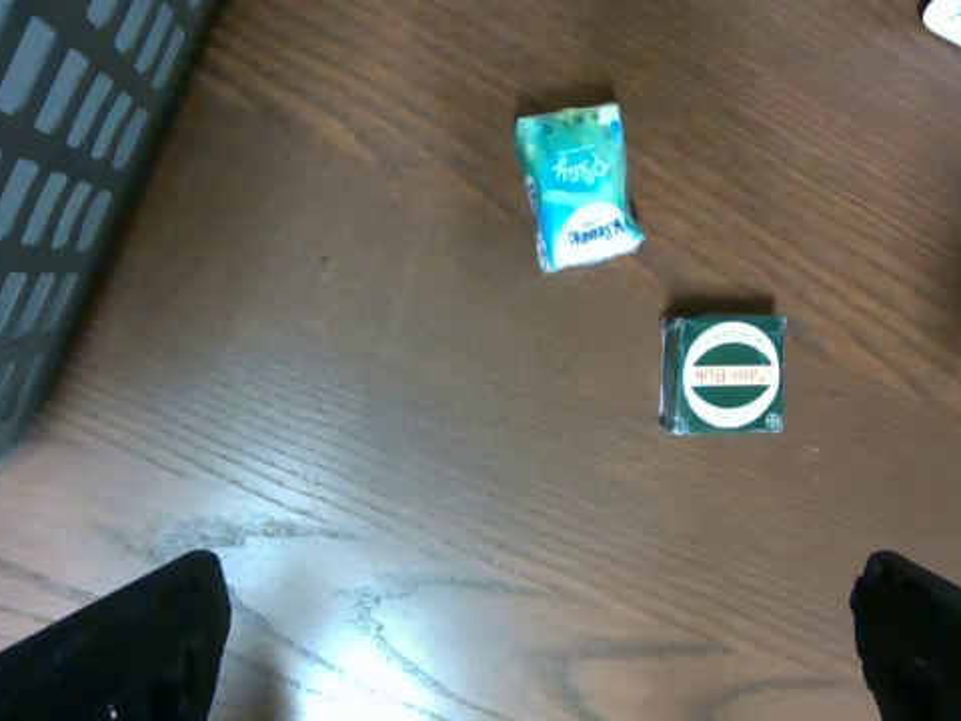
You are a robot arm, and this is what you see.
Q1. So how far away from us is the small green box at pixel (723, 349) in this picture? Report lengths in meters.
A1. 0.34 m

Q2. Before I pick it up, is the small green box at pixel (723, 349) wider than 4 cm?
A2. yes

